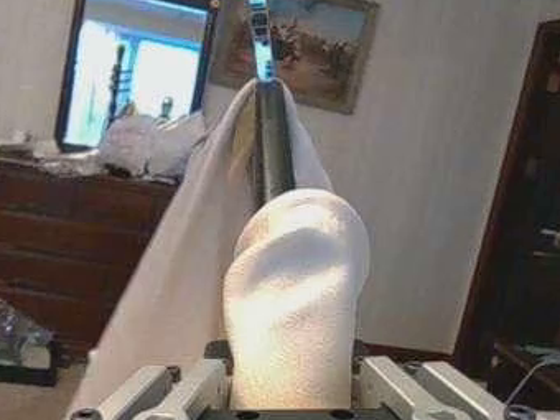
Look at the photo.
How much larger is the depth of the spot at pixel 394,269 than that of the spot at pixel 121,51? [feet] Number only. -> 2
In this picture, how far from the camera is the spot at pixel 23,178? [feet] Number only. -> 9
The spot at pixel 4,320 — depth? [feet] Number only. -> 9
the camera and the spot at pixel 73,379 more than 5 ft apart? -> yes
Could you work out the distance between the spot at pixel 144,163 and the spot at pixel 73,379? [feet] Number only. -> 3
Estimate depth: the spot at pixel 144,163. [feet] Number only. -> 10
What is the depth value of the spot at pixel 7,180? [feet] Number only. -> 9
